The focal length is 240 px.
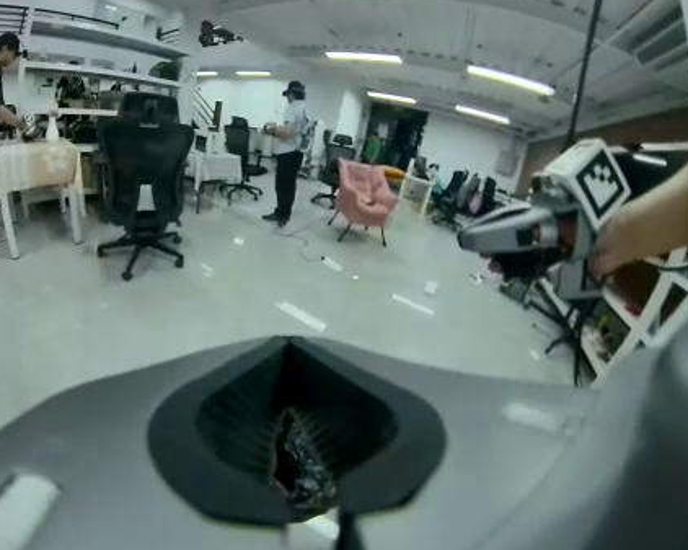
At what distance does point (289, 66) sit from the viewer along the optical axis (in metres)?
4.099

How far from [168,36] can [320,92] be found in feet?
19.984

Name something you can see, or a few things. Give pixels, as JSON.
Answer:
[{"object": "bag", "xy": [305, 465]}]

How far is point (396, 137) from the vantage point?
18.011 ft

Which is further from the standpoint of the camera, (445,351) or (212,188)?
(212,188)

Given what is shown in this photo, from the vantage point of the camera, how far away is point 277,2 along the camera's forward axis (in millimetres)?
1818

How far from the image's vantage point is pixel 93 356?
2.504 feet

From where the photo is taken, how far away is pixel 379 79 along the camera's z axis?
4791 millimetres

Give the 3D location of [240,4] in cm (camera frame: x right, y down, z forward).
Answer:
(-122.2, -370.1, 188.8)

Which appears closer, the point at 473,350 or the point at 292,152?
the point at 473,350

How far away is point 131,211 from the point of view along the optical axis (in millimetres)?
1021

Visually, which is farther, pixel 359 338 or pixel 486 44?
pixel 486 44

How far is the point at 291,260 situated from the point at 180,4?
383.8 cm

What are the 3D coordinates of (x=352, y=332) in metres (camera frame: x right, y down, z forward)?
(0.061, 0.360, 1.599)

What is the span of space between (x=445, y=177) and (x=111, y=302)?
267.57 inches

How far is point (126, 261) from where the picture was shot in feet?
4.308

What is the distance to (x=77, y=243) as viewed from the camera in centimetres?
119.4

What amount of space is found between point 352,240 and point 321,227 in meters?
0.436
